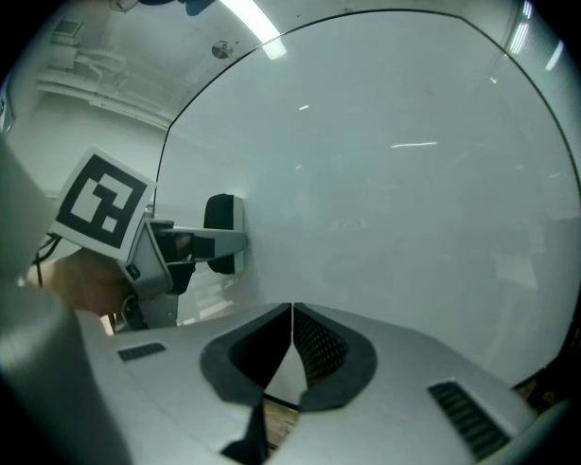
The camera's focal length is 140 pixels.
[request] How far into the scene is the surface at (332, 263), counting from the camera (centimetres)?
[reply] 14.3 cm
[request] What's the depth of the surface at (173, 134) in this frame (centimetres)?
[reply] 38.7 cm
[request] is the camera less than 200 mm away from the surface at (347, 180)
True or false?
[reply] true
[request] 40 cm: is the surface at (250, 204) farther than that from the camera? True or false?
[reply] false
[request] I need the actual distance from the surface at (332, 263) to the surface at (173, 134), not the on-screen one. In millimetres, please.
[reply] 676 mm
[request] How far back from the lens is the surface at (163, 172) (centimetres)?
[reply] 38.8 cm
